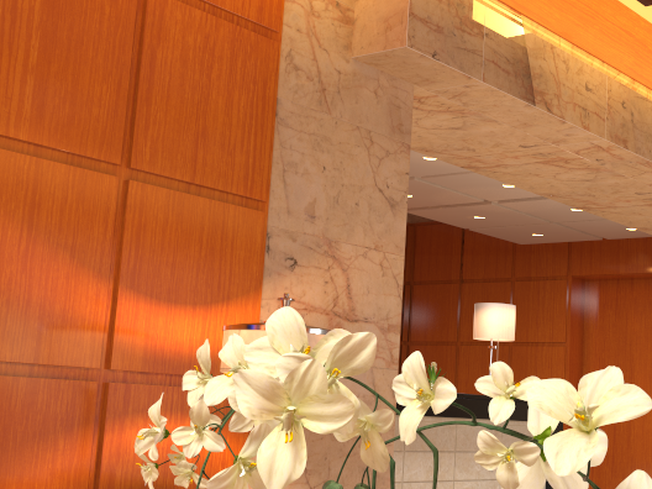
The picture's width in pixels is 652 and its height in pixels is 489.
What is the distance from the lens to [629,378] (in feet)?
41.4

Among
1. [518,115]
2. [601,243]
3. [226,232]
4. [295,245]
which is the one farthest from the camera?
[601,243]

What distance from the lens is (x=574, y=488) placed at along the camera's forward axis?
119cm

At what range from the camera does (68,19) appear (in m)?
4.25

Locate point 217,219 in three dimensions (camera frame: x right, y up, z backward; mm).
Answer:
(-461, 109, -4761)

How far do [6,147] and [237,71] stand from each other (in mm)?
1197

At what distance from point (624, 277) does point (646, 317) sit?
1.78ft

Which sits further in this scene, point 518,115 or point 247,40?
point 518,115

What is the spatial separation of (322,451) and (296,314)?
406 centimetres

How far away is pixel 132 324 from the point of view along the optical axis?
4.41 metres

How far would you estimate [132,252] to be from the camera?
4423 mm

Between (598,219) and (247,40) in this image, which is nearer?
(247,40)

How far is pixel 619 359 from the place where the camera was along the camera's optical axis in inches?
502

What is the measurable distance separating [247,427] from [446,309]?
13.1 metres

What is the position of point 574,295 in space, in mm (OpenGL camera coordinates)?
(2999, -620, -13012)

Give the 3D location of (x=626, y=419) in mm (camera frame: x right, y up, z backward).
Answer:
(279, -163, -1001)

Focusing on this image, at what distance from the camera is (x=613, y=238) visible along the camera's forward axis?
38.1 feet

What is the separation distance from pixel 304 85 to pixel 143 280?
137 centimetres

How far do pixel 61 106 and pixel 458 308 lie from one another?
1028 centimetres

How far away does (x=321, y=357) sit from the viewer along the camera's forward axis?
1.26 metres

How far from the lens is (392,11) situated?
17.7 ft

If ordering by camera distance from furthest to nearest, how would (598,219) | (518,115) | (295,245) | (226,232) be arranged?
(598,219)
(518,115)
(295,245)
(226,232)

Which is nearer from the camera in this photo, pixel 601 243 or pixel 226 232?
pixel 226 232
